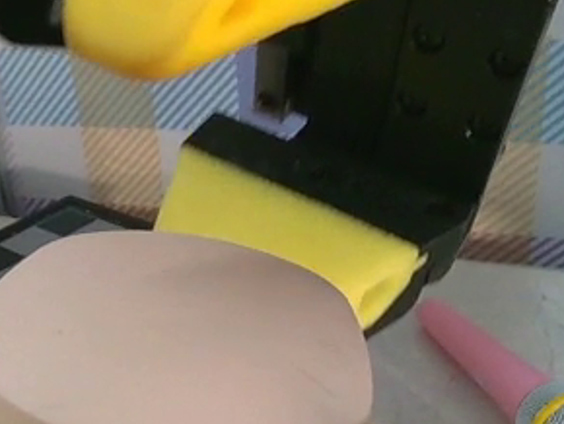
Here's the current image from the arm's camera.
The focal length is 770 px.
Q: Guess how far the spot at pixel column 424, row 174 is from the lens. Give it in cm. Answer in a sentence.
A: The range from the camera to the spot at pixel column 424, row 174 is 17.3 cm.
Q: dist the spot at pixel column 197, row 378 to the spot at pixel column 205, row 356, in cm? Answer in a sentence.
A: The Euclidean distance from the spot at pixel column 197, row 378 to the spot at pixel column 205, row 356 measures 0.3 cm.
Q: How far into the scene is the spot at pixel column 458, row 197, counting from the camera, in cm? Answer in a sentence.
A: The estimated depth of the spot at pixel column 458, row 197 from the camera is 17.2 cm.
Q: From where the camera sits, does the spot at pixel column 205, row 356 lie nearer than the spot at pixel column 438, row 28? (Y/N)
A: Y
